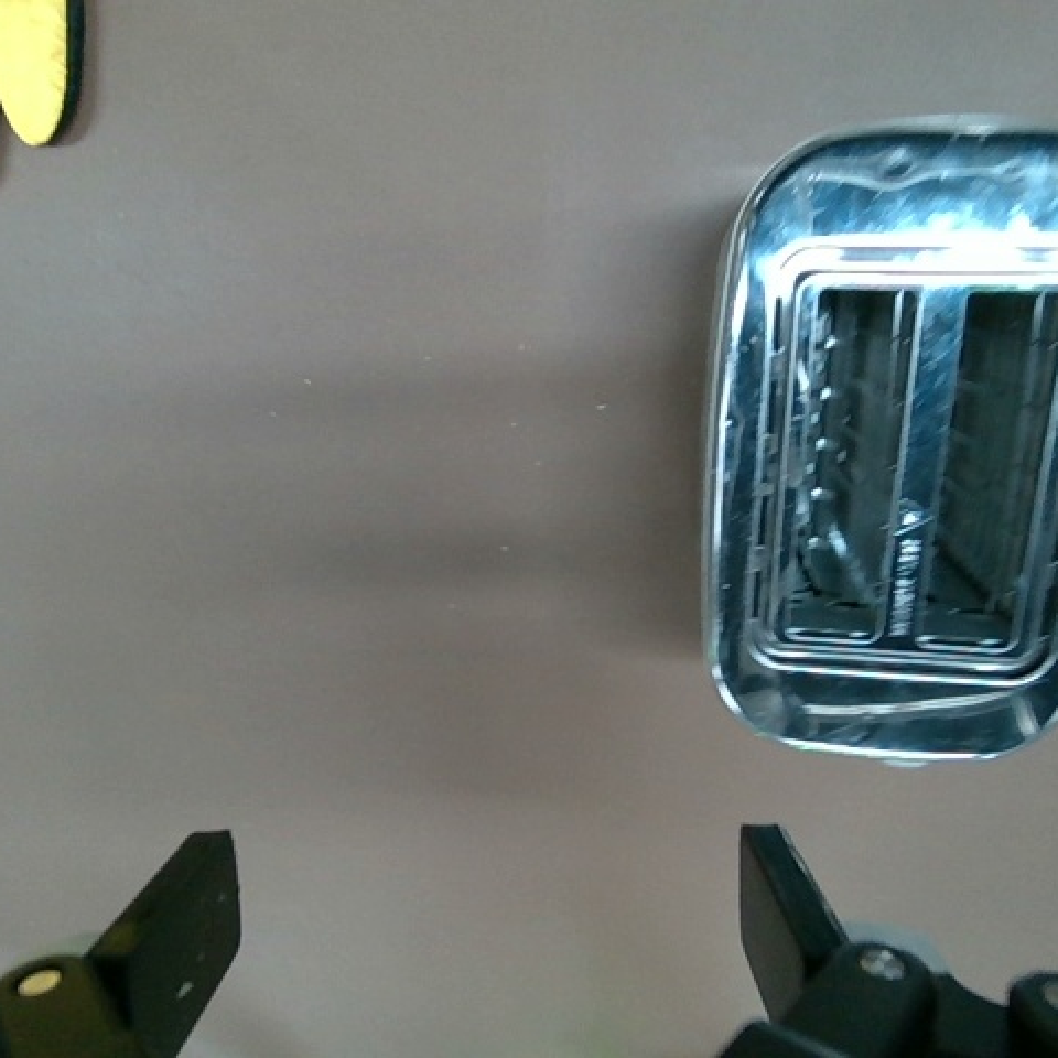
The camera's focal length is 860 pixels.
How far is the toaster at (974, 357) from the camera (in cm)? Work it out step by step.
Real size ~ 24.3 cm
Edge pixels: (974, 124), (974, 759)
Apparent size = 759 - 124 = 635 px
Depth = focal length * real size / apparent size = 860 * 24.3 / 635 = 32.9 cm
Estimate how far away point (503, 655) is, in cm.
56.8
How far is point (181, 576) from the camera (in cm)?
59.0
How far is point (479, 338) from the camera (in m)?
0.514
